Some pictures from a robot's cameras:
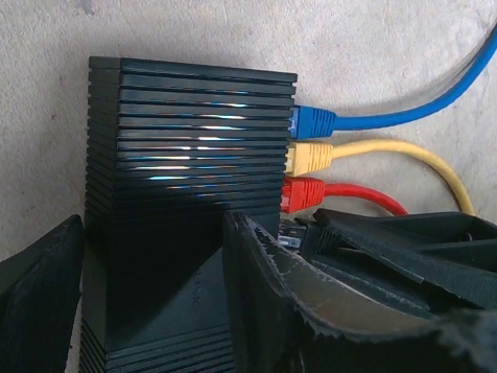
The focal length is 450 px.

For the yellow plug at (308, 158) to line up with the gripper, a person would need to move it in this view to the left.
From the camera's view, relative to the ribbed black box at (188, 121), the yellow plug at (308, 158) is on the right.
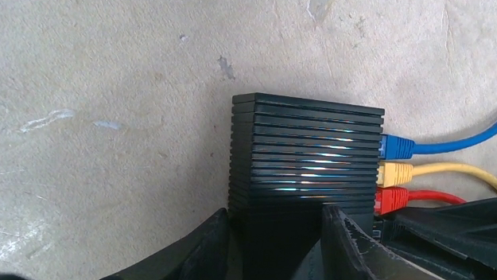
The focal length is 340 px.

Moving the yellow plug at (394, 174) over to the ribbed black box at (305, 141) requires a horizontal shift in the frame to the left.
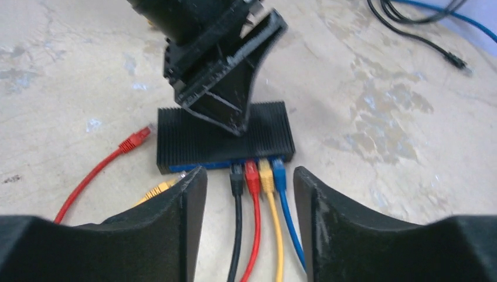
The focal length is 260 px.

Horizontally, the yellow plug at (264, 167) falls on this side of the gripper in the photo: right
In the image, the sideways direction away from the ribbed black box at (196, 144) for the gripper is right.
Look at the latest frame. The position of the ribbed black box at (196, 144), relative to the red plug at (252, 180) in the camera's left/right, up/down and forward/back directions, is 58 mm left, 36 mm up and 3 mm forward.
